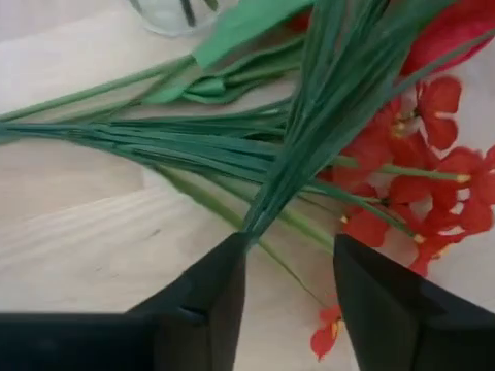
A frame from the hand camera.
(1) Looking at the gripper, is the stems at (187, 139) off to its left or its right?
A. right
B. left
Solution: B
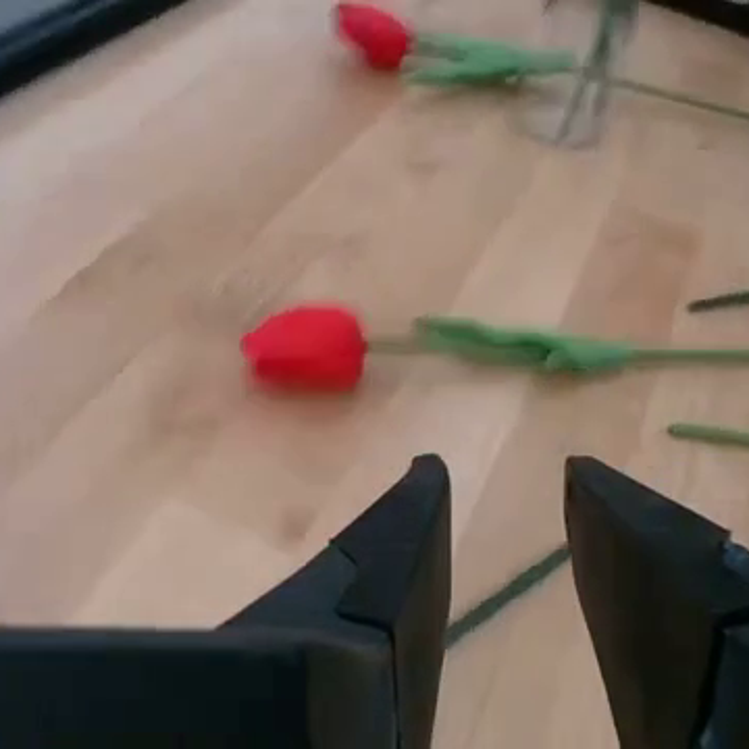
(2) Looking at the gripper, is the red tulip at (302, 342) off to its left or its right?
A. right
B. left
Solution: B
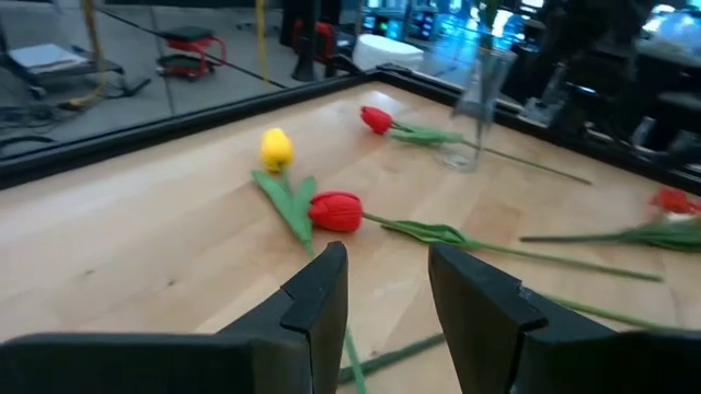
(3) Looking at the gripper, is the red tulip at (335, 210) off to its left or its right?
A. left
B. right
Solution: A
